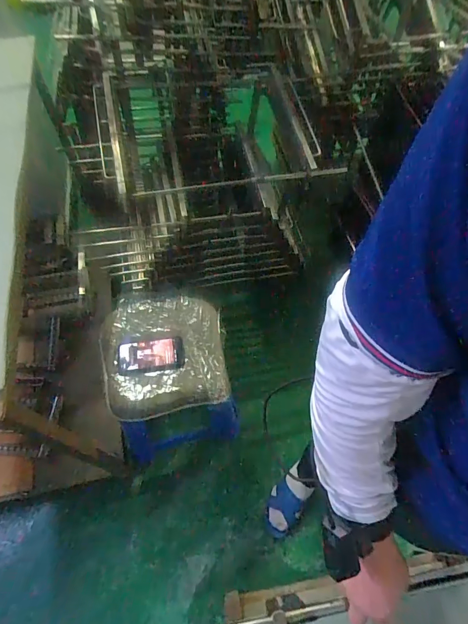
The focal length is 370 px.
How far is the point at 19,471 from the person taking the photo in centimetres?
109.4

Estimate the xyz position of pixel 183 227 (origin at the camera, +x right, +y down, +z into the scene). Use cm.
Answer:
(-14.9, -25.0, 110.4)

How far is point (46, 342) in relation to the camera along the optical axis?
134.2 cm

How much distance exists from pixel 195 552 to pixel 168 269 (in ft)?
2.885

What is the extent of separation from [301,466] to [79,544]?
687 millimetres

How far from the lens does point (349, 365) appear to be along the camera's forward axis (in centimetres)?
28.1

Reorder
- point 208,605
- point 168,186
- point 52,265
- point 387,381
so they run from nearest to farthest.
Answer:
point 387,381
point 208,605
point 168,186
point 52,265

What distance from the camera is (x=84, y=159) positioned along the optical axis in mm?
1354

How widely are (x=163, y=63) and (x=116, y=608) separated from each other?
1.747 m

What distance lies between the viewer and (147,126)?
5.094ft

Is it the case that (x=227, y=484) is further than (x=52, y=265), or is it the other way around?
(x=52, y=265)

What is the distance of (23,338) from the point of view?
130.7 cm

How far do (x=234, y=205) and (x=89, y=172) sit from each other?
26.35 inches

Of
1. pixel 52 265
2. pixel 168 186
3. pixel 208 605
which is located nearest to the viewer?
pixel 208 605

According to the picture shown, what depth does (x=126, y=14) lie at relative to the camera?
110.6cm

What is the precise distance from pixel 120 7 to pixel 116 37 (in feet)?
0.306

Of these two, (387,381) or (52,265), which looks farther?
(52,265)

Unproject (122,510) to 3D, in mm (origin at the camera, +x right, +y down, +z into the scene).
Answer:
(-339, 600, 1131)

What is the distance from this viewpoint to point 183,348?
957 mm

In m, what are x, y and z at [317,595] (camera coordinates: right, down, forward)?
(0.201, 0.684, 0.900)

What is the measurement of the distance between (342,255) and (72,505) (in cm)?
122.3

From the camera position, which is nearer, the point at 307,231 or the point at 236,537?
the point at 236,537

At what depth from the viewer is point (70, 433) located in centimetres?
113.8
